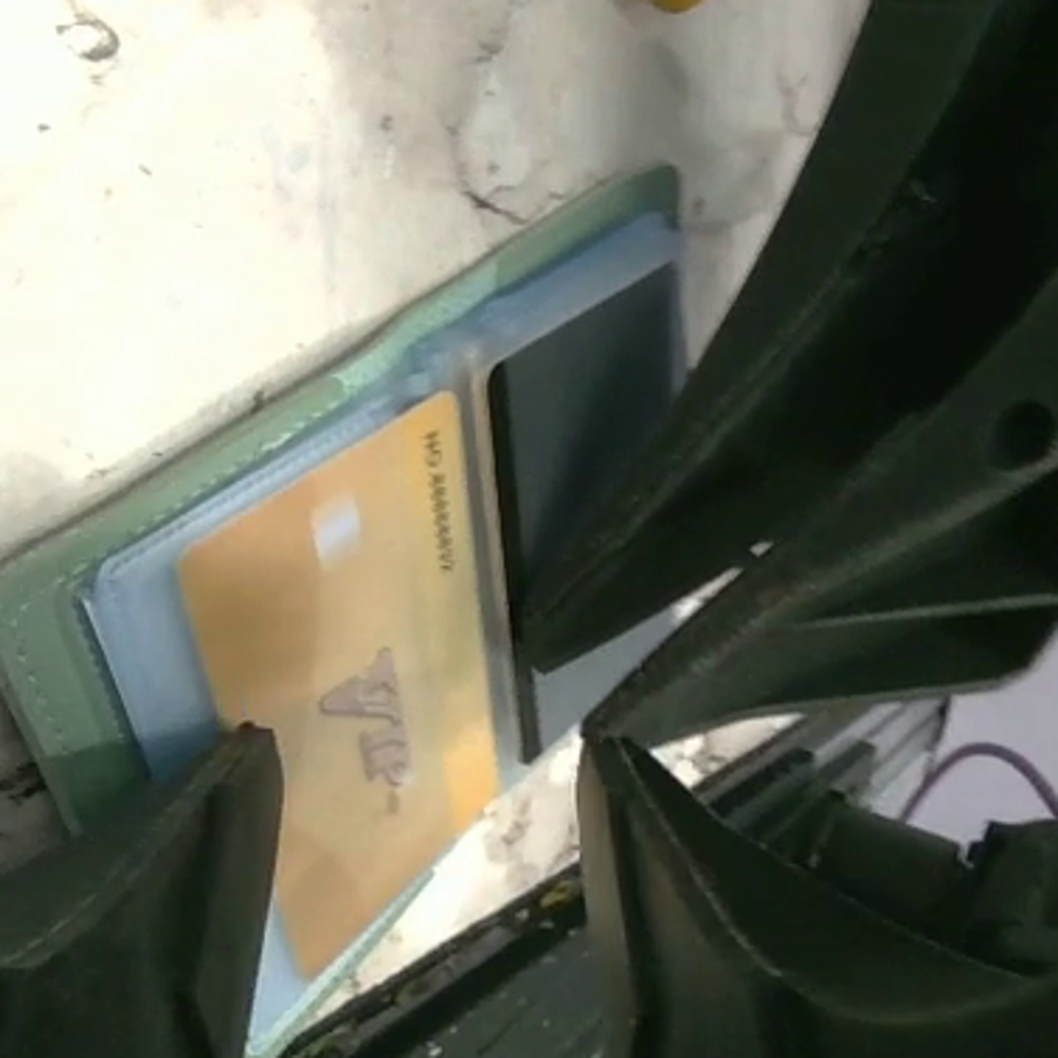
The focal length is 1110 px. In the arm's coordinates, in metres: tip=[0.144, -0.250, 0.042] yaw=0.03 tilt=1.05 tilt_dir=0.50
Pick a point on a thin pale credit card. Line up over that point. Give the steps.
Thin pale credit card: pixel (333, 603)
Going straight down, the gripper lands at: (302, 712)
Offset right in the picture ≈ 0.007 m
Offset up in the picture ≈ 0.014 m
Picture right, in the arm's axes = (cos(yaw), sin(yaw)) = (cos(0.03), sin(0.03)) = (1.000, 0.030)
Picture up, in the arm's axes = (-sin(yaw), cos(yaw)) = (-0.030, 1.000)
Move = offset right × picture right + offset up × picture up = 0.007 × (1.000, 0.030) + 0.014 × (-0.030, 1.000) = (0.007, 0.014) m
Goal = tip + move = (0.144, -0.250) + (0.007, 0.014) = (0.151, -0.236) m
Distance to move = √(0.007² + 0.014²) = 0.016 m
Lined up to begin with (within 0.02 m)? 0.016 < 0.02, so yes
